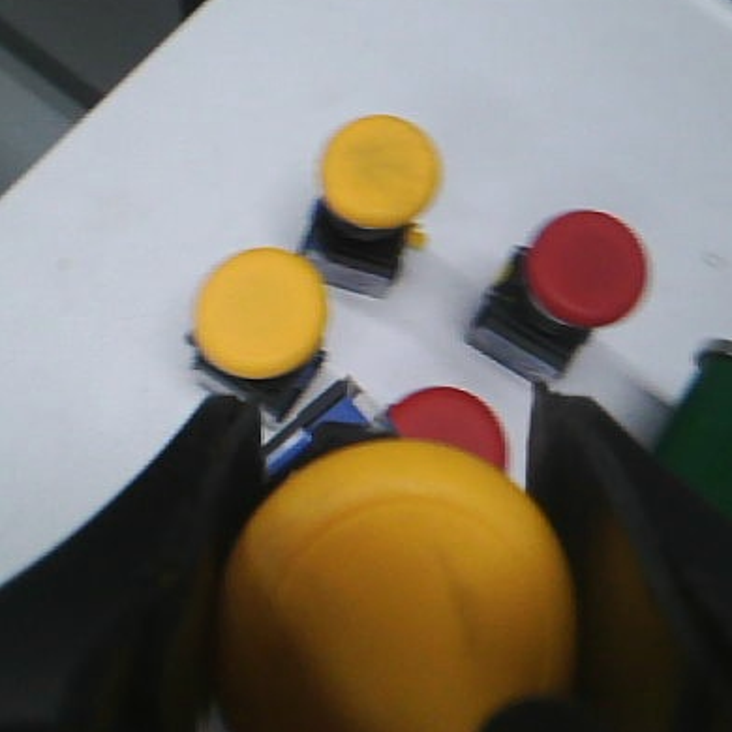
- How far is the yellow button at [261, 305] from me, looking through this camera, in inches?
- The depth is 10.1 inches.
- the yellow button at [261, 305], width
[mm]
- The yellow button at [261, 305]: about 36 millimeters.
